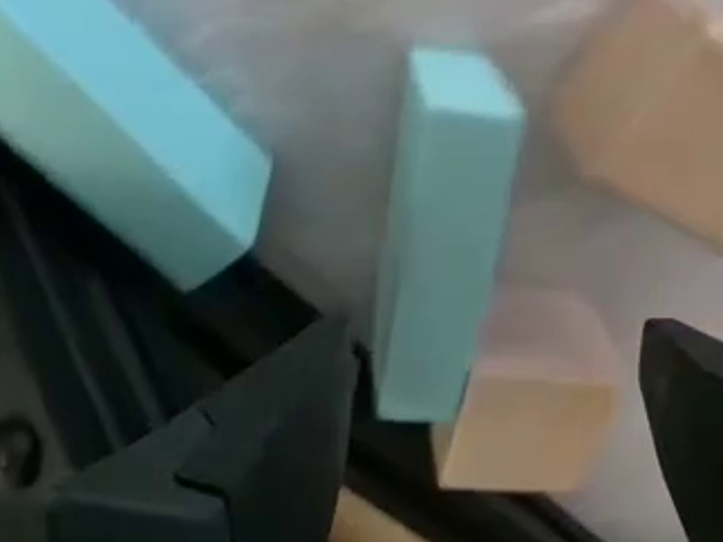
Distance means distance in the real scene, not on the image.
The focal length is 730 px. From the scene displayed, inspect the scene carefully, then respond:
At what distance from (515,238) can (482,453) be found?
0.149ft

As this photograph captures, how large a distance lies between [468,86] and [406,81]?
0.065ft

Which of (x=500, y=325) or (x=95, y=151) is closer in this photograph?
(x=95, y=151)

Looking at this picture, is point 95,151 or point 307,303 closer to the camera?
point 95,151

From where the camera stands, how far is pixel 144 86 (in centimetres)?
11.2

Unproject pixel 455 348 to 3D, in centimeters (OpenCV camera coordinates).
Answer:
(1.6, 1.3, 12.3)

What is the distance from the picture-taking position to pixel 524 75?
0.132 metres

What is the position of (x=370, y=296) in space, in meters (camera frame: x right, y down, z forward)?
(0.002, 0.005, 0.159)

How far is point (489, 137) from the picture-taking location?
104 millimetres

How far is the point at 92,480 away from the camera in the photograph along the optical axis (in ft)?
0.213

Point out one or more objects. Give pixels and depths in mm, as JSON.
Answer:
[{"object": "narrow light blue block", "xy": [437, 231], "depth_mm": 112}, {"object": "long light blue block", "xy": [45, 72], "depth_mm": 97}, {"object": "natural wood block", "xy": [695, 119], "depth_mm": 107}, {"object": "small wood block", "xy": [527, 419], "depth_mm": 133}]

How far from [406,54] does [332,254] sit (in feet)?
0.148

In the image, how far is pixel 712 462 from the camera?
81 millimetres

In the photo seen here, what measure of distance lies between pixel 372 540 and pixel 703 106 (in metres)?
0.143

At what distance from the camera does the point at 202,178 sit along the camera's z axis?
112 millimetres

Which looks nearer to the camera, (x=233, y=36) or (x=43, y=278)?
(x=43, y=278)

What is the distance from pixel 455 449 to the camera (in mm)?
136

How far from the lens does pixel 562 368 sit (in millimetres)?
130
